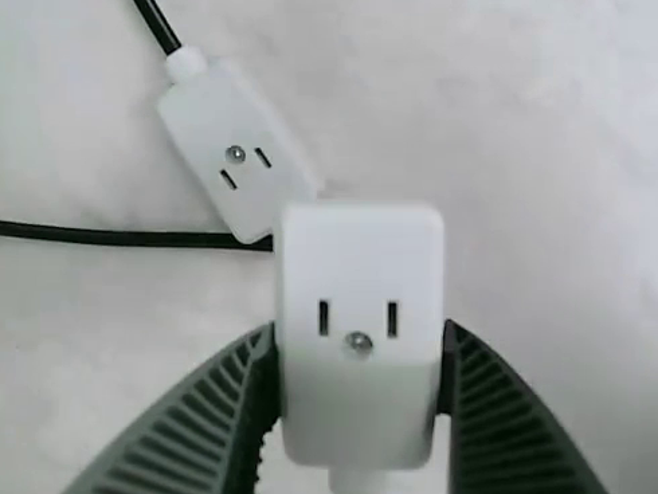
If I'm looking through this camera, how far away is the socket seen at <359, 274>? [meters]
Around 0.111m.
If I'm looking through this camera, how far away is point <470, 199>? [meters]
Around 0.178m.
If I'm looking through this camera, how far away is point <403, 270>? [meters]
Around 0.110m.
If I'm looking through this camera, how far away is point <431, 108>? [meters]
Around 0.164m.
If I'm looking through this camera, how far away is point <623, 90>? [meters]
Around 0.162m.
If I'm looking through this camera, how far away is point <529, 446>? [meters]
Around 0.094m.
